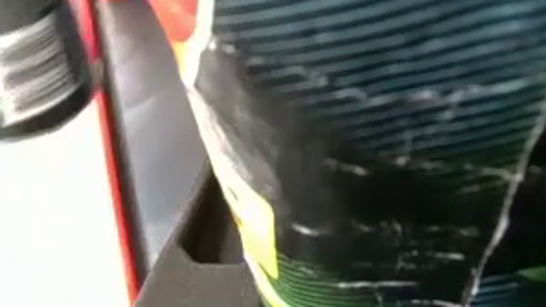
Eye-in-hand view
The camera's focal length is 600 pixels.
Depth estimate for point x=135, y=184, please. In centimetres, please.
30.4 cm
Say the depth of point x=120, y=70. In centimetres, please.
35.2 cm
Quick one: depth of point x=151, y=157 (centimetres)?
31.1 cm
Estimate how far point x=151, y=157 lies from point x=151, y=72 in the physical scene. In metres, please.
0.060 m
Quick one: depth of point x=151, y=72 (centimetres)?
34.7 cm
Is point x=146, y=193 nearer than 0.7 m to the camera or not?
yes
